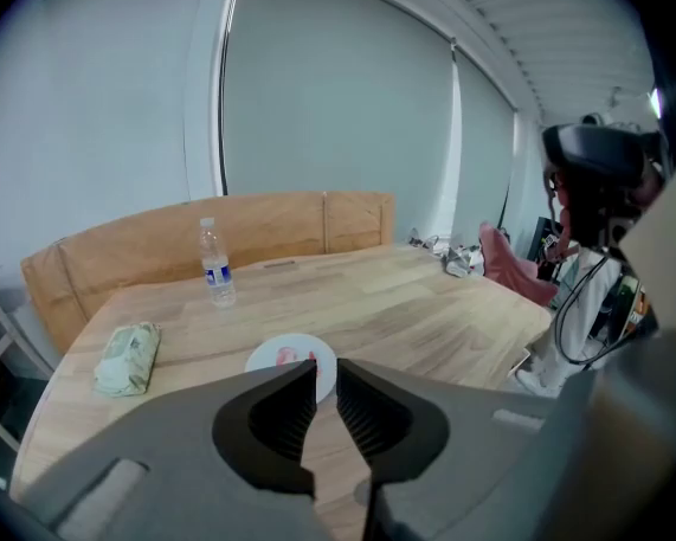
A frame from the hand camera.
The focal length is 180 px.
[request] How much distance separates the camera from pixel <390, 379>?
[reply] 78 mm
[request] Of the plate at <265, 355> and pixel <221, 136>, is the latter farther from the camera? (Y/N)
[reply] Y
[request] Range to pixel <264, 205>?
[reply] 651 mm
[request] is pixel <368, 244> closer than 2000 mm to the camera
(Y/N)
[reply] Y
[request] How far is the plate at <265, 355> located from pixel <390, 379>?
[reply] 286 mm
